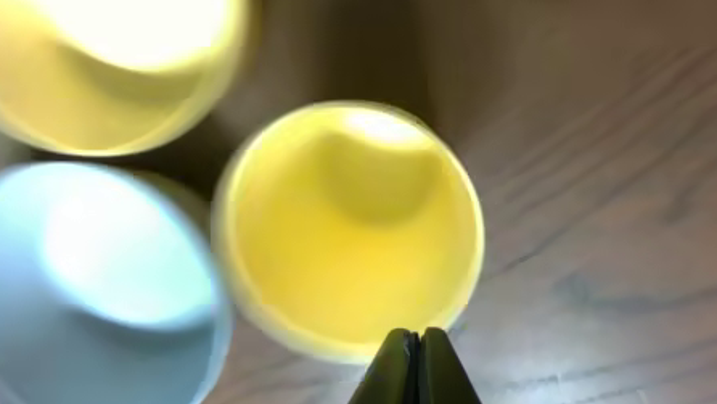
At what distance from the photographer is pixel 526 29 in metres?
0.205

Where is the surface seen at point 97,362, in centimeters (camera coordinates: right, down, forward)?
(-12.7, 7.8, 27.1)

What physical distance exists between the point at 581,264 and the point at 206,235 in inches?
6.39

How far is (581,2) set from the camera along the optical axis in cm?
19.8

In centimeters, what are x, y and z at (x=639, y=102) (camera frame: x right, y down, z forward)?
(11.6, -4.1, 20.3)

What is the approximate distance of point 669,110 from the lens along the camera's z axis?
7.93 inches

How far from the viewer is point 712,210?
207 mm

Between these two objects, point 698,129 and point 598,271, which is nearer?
point 698,129

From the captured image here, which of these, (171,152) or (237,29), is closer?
(237,29)

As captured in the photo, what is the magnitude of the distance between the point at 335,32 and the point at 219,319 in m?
0.131

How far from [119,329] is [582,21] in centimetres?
26.0

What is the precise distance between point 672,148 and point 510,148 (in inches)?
2.66

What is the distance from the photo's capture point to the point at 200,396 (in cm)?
22.1

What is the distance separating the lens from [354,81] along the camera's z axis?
224 mm

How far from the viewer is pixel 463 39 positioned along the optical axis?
21.1 centimetres

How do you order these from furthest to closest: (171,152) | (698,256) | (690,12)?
(171,152), (698,256), (690,12)

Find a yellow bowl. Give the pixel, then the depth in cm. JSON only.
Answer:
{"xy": [81, 21], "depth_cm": 24.0}

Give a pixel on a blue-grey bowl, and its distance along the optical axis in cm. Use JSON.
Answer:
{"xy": [71, 296], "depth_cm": 27.5}

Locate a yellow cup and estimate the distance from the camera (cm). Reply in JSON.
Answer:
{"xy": [344, 221], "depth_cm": 23.1}

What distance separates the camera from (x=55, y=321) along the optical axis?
10.73 inches
